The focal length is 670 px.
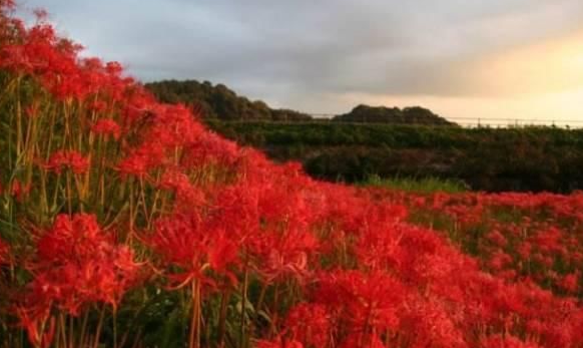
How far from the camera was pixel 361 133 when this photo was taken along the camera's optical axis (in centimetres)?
3554

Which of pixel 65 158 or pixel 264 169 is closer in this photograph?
pixel 65 158

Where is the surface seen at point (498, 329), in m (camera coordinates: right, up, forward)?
(0.97, -0.73, 3.14)

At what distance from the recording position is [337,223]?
3.54m

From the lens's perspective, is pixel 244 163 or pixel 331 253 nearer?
pixel 331 253

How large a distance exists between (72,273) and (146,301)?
1198mm

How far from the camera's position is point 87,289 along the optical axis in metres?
1.32

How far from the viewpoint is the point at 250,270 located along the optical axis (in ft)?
7.03

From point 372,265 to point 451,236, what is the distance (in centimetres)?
602

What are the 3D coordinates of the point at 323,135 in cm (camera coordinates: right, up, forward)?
(163, 197, 3456)

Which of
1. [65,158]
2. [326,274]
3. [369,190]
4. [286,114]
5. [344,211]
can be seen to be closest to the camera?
[326,274]

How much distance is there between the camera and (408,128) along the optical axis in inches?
1488

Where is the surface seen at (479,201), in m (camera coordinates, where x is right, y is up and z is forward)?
(3.12, -0.45, 11.11)

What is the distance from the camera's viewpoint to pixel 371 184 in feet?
49.8

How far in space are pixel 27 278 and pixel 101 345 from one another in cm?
48

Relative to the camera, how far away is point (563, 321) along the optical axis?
3.37 m

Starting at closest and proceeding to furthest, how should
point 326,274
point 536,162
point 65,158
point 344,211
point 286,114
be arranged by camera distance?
point 326,274 → point 65,158 → point 344,211 → point 536,162 → point 286,114

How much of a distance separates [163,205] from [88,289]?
190 centimetres

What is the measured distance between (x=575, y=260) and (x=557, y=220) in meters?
2.61

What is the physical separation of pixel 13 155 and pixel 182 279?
9.34ft

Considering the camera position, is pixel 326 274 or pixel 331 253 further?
pixel 331 253

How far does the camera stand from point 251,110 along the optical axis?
4155cm

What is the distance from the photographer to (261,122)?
126ft
